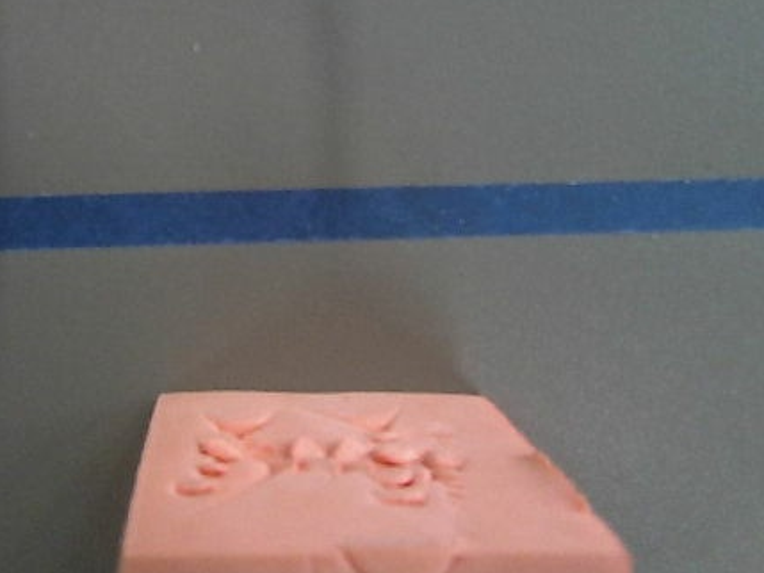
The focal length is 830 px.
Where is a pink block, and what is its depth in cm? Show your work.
Pixel: (349, 502)
Endpoints: (132, 504), (586, 504)
Size in the image = 586 - 132 = 454 px
True size ≈ 6.2 cm
Distance = focal length × true size / size in the image = 830 × 6.2 / 454 = 11.3 cm
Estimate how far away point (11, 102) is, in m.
0.148
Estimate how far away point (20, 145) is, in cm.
14.9
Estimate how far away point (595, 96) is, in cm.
15.7
